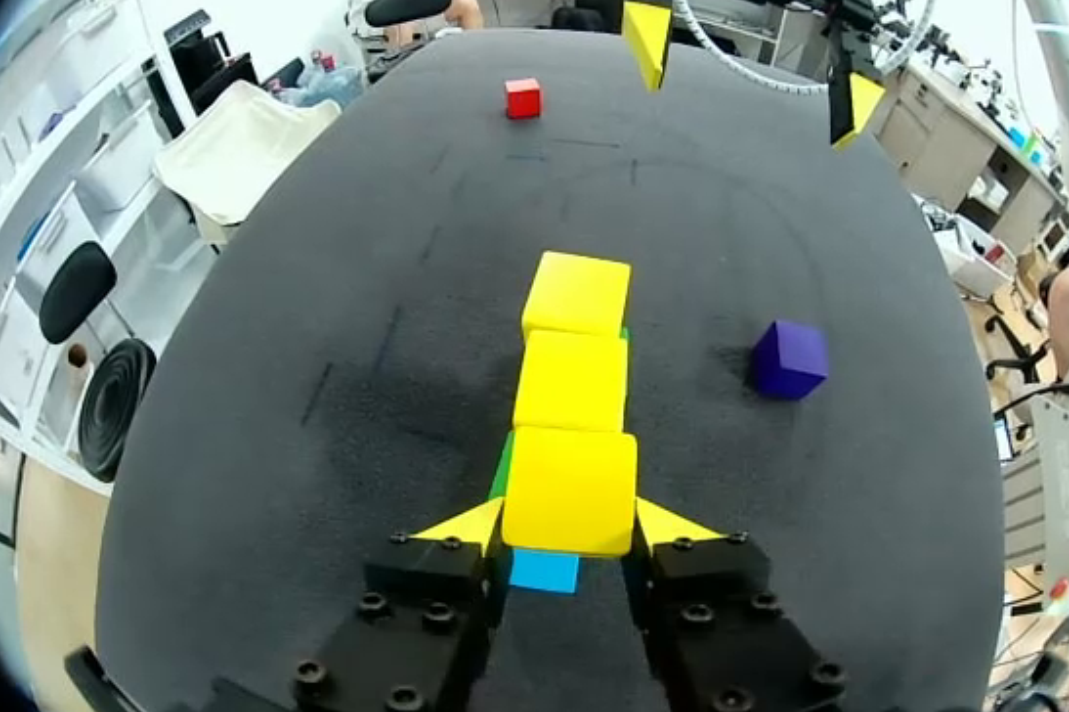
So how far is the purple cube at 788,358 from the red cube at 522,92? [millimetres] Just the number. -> 320
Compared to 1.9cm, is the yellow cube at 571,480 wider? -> yes
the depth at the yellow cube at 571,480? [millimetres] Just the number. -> 96
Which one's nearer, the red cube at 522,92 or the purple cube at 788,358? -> purple cube
